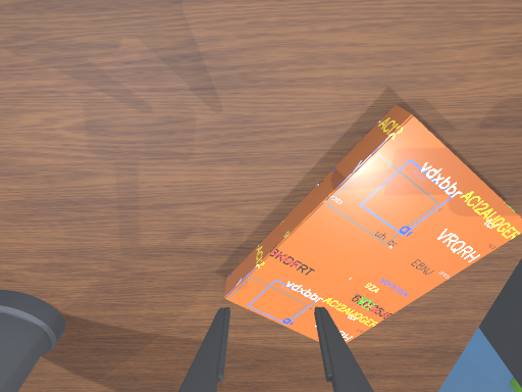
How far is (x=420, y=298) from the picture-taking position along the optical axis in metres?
0.29

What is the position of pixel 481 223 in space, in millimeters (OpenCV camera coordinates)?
(163, 21, 209)

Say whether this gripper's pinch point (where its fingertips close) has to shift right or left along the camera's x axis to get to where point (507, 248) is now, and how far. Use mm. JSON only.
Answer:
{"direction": "right", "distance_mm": 217}

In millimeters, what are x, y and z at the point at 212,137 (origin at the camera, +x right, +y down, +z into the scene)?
(-34, -41, 197)

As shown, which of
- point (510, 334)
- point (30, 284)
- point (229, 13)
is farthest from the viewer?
point (510, 334)

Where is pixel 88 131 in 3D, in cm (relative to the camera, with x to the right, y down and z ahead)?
(-11.8, -4.5, 19.5)

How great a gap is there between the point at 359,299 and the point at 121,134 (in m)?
0.24

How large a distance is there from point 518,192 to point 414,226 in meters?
0.09

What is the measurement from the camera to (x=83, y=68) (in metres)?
0.17

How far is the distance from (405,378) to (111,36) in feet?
1.60

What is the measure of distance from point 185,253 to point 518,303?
81.7 cm

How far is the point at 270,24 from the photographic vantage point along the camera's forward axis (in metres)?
0.16

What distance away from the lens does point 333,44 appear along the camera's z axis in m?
0.17

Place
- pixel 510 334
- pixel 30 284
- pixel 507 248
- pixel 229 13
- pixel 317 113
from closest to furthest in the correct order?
1. pixel 229 13
2. pixel 317 113
3. pixel 507 248
4. pixel 30 284
5. pixel 510 334

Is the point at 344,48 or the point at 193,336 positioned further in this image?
the point at 193,336

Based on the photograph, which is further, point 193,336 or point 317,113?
point 193,336

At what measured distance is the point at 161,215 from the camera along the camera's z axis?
0.23 meters

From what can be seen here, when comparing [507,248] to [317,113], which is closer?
[317,113]

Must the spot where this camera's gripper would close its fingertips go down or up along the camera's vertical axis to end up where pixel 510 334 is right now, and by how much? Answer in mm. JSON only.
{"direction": "down", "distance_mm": 293}

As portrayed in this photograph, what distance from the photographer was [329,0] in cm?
15.5

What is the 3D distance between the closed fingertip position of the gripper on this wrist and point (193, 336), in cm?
24.7

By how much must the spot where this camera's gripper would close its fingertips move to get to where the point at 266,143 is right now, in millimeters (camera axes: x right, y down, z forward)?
(-1, -86, 79)

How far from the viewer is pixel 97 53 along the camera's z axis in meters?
0.17

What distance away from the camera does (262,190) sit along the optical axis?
8.68 inches

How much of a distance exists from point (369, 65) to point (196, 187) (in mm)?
145

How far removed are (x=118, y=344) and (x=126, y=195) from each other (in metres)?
0.22

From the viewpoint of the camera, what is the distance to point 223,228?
240 millimetres
